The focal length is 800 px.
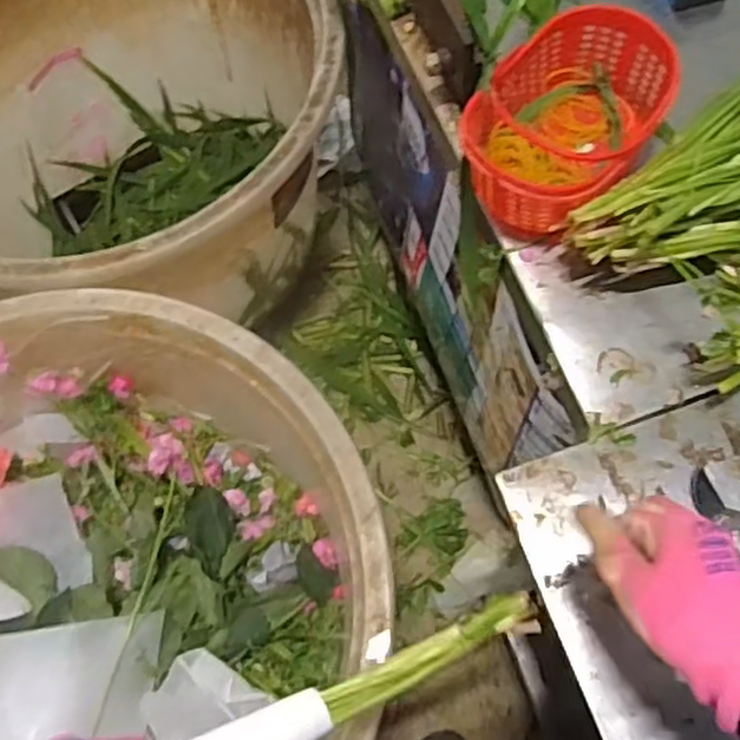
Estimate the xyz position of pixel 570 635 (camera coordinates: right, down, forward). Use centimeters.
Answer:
(15.3, 20.1, 60.9)

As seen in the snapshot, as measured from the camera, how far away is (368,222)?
5.358ft

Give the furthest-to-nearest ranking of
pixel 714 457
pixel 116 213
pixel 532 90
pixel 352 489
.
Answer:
1. pixel 116 213
2. pixel 352 489
3. pixel 532 90
4. pixel 714 457

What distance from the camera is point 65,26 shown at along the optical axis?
4.796ft

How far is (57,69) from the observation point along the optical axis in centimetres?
150.3

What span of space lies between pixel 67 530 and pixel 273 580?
283 millimetres

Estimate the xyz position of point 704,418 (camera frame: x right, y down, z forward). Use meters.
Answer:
(0.277, 0.040, 0.657)

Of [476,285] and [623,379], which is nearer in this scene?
[623,379]

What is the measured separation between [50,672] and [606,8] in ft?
3.161

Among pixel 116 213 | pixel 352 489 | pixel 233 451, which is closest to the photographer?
pixel 352 489

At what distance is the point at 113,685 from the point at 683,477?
74.2cm

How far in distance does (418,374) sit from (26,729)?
835mm

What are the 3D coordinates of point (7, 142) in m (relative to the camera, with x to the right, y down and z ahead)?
(-0.668, -0.421, 1.487)

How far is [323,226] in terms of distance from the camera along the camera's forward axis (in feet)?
5.262

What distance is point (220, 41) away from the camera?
151.6 centimetres

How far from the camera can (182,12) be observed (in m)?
1.485

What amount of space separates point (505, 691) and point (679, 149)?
93.9 cm

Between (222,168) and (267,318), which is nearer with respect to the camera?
(267,318)

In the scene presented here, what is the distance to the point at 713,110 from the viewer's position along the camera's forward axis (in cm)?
70.5

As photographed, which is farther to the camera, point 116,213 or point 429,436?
point 116,213

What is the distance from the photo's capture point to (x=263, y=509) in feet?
3.742

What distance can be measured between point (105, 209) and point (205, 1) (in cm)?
45.2

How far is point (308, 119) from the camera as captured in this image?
1049 mm
